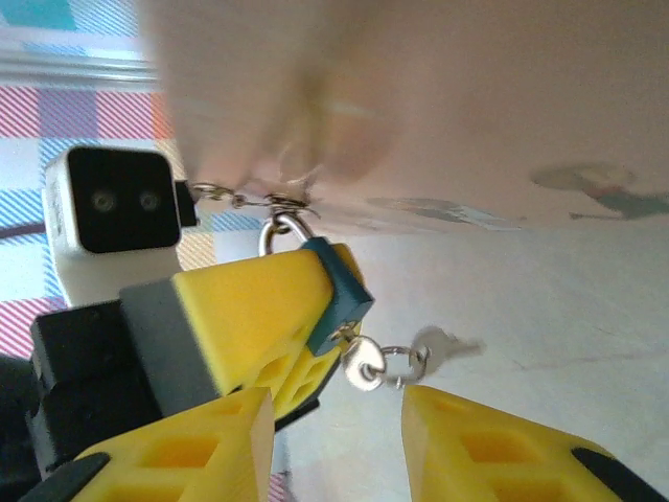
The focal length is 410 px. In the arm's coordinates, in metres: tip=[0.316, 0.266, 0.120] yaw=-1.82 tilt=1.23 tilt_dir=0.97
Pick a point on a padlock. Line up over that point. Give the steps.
Padlock: at (337, 295)
Spot straight below the gripper: (656, 343)
Gap right in the picture ~ -0.015 m
Gap up in the picture ~ 0.022 m
Picture right, in the arm's axes = (cos(yaw), sin(yaw)) = (cos(-1.82), sin(-1.82)) = (-0.247, -0.969)
Picture up, in the arm's axes = (-sin(yaw), cos(yaw)) = (0.969, -0.247)
Move = gap right * picture right + gap up * picture up = -0.015 * (-0.247, -0.969) + 0.022 * (0.969, -0.247) = (0.025, 0.009) m
Target = tip + move = (0.316, 0.266) + (0.025, 0.009) = (0.341, 0.275) m
Length of the move = sqrt(0.025**2 + 0.009**2) = 0.027 m
Lined up before the move (within 0.02 m)? 0.027 >= 0.02, so no
